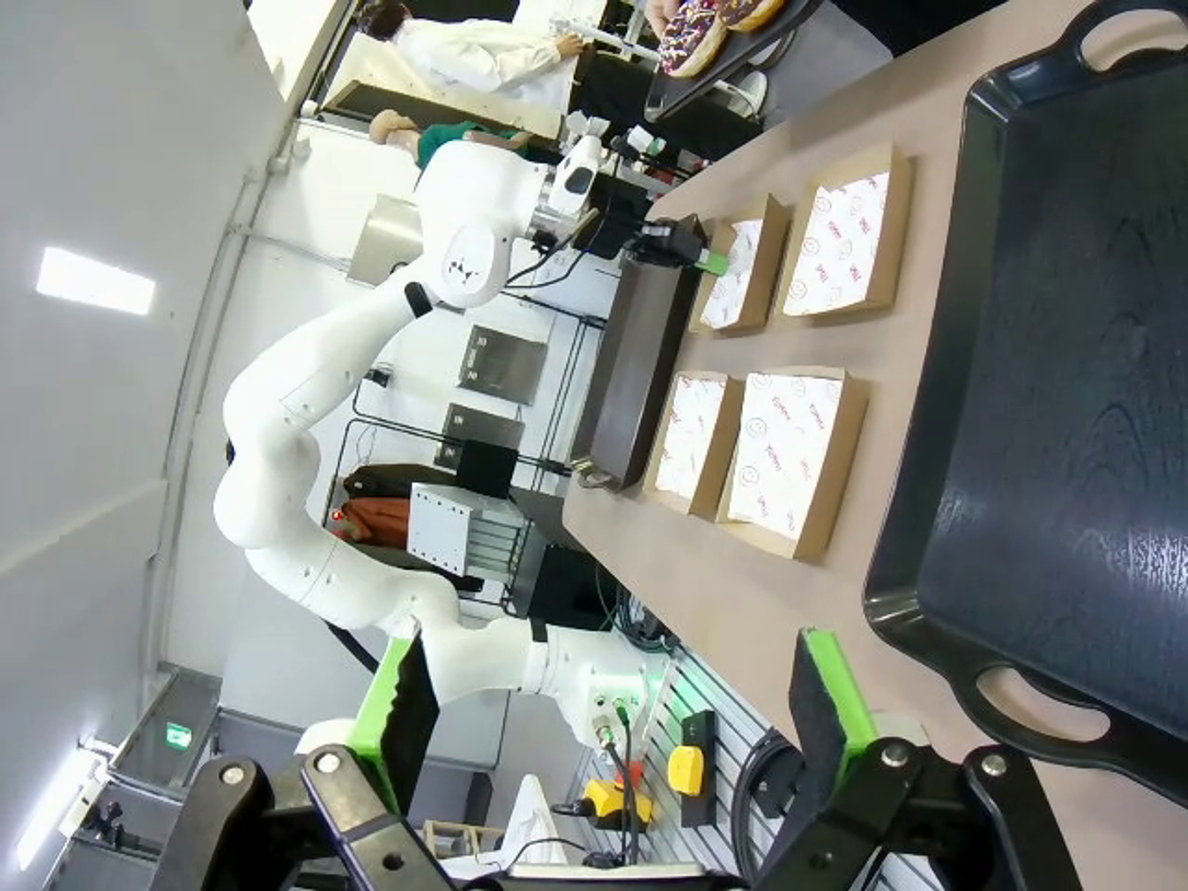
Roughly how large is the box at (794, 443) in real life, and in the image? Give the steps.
Actual span ≈ 15.0 cm
Opposite edges: (770, 550), (812, 367)
Apparent span = √((812 − 770)² + (550 − 367)²) = 188 px
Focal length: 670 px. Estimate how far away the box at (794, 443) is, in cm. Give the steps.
Distance = focal length × actual span ÷ apparent span = 670 × 15.0 ÷ 188 = 53.5 cm
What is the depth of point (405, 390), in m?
4.074
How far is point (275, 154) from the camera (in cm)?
368.4
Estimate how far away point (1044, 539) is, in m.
0.294
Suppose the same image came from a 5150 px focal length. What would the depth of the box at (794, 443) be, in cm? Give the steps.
Distance = focal length × actual span ÷ apparent span = 5150 × 15.0 ÷ 188 = 410.9 cm
